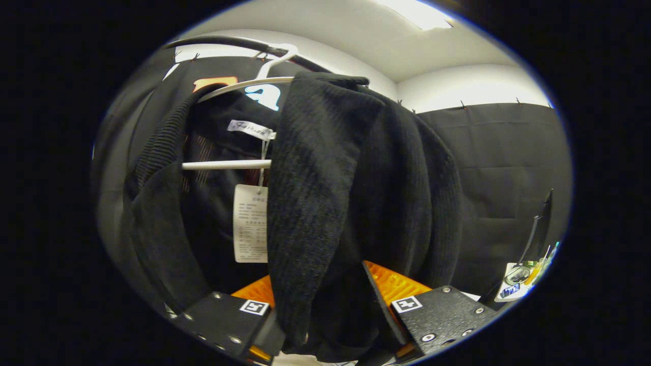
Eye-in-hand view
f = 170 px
- What's the camera depth reading for the spot at pixel (206, 171)?
a) 27.1 cm b) 15.4 cm
- b)
- Depth reading at the spot at pixel (203, 121)?
a) 9.5 cm b) 14.6 cm c) 22.4 cm
- b)
- Checking: how far is the spot at pixel (458, 163) from the spot at pixel (203, 121)?
a) 259.5 cm b) 73.2 cm c) 38.9 cm d) 137.9 cm
- d)
- Verify: the spot at pixel (287, 121) has smaller depth from the camera than the spot at pixel (428, 112).
a) No b) Yes
- b)
- Which is the more faraway one, the spot at pixel (212, 115) or the spot at pixel (458, 163)?
a) the spot at pixel (458, 163) b) the spot at pixel (212, 115)
- a)
- Looking at this photo, what's the depth of the spot at pixel (299, 282)?
a) 7.2 cm b) 3.7 cm
- a)
- I need the actual distance from the spot at pixel (287, 121) to the spot at pixel (428, 112), not the on-screen one.
a) 161.5 cm b) 355.0 cm
- a)
- What is the true 3D distance from the spot at pixel (206, 171) to the spot at pixel (212, 115)?
a) 4.9 cm b) 14.2 cm c) 8.4 cm d) 24.1 cm
- c)
